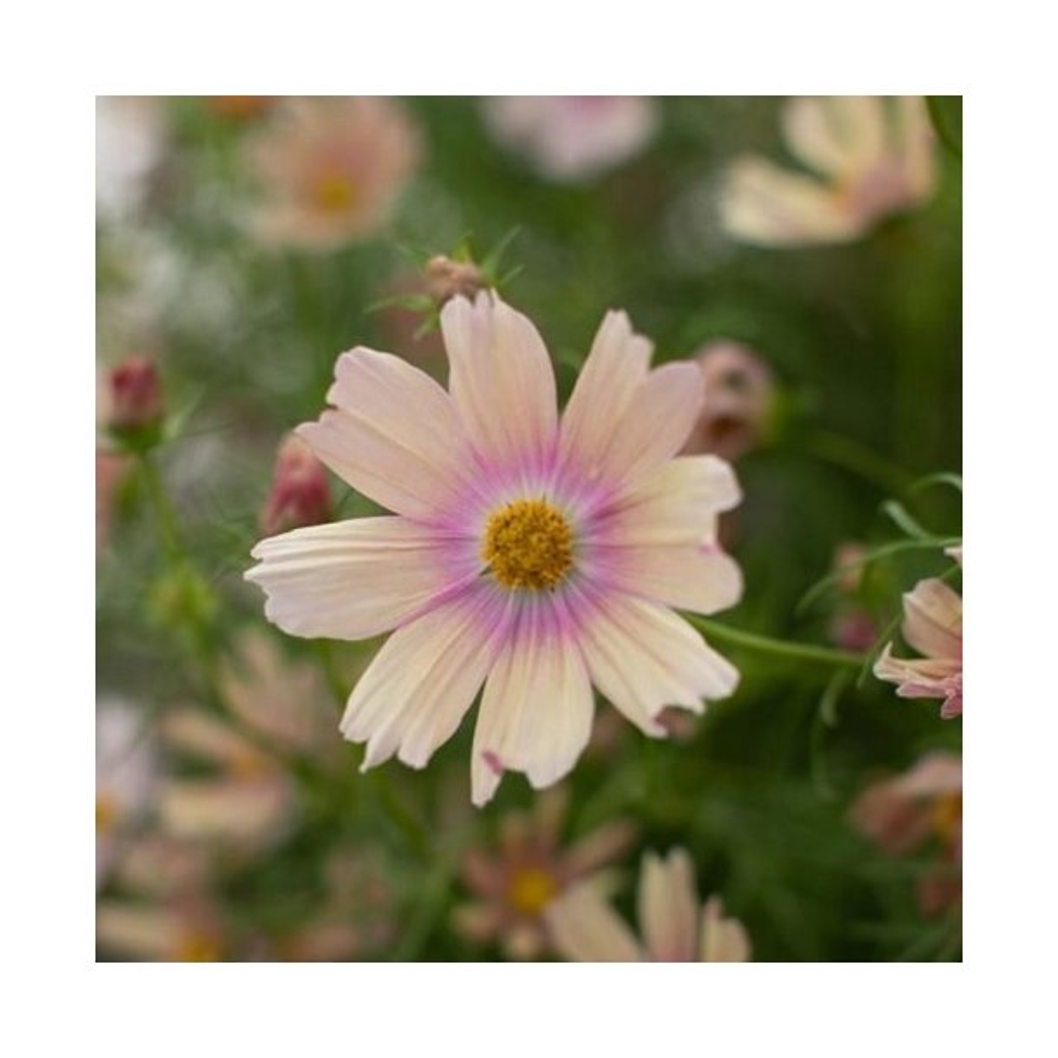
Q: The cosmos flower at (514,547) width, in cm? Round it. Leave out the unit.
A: 7
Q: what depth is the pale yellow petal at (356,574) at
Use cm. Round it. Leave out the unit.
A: 37
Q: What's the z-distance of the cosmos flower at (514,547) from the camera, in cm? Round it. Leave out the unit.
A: 38
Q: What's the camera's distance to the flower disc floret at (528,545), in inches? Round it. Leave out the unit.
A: 15
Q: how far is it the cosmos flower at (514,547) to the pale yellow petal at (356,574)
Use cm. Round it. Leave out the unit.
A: 3
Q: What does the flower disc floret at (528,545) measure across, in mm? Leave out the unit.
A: 14
